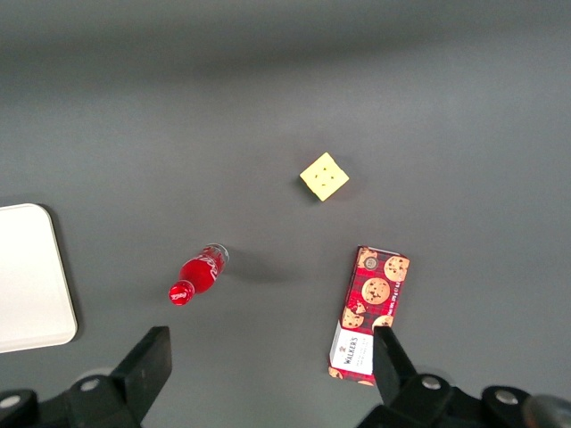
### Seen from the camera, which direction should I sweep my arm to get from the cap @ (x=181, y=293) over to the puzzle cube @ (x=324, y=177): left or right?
right

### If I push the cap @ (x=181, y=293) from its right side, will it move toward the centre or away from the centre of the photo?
away from the centre

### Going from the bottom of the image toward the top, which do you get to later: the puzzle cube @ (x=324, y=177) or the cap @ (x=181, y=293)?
the puzzle cube

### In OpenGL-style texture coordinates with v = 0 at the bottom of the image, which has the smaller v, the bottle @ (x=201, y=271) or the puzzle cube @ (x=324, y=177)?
the bottle

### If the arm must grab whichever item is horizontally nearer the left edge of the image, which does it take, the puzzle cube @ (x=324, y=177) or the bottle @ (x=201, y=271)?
the bottle

